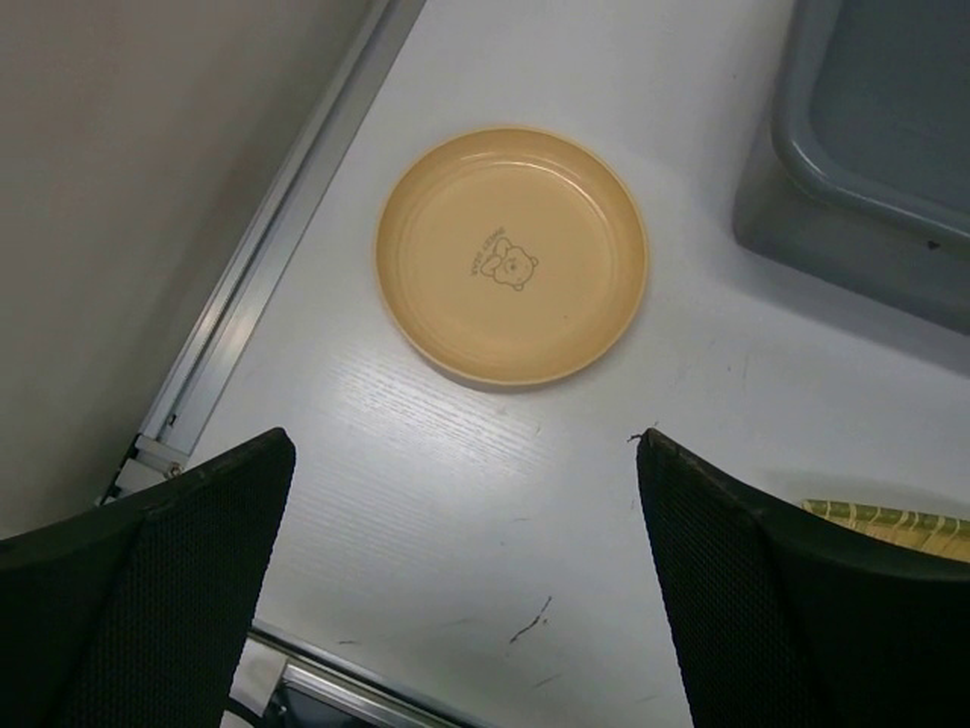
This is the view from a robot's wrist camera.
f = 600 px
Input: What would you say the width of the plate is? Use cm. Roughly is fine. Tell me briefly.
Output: Just about 20 cm.
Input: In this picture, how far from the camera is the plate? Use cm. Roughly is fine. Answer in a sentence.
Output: The plate sits about 45 cm away.
